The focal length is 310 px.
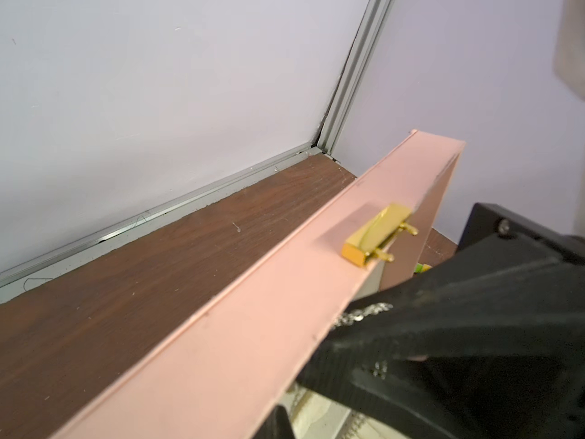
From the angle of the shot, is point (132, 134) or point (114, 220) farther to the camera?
point (114, 220)

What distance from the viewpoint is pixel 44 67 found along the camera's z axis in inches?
9.46

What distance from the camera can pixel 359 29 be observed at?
56.9 centimetres

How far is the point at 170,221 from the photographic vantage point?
0.401m

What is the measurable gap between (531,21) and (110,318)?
0.636m

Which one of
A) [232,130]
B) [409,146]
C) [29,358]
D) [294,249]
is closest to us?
[294,249]

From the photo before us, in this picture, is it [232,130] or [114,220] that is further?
[232,130]

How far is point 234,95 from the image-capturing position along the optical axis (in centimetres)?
42.6

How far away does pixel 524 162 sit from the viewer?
1.711 feet

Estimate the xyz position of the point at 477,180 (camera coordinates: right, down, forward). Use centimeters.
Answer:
(31.4, -6.2, 56.8)

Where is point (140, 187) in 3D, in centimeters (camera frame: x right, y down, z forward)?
(-20.2, -3.9, 38.5)

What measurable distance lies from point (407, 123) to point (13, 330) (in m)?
0.639

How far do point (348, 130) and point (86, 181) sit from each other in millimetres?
509

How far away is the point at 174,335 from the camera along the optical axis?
6.9 cm

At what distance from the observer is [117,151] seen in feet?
1.093

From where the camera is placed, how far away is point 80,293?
29.9 cm

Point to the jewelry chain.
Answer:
[365, 312]

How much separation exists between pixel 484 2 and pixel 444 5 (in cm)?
5.1
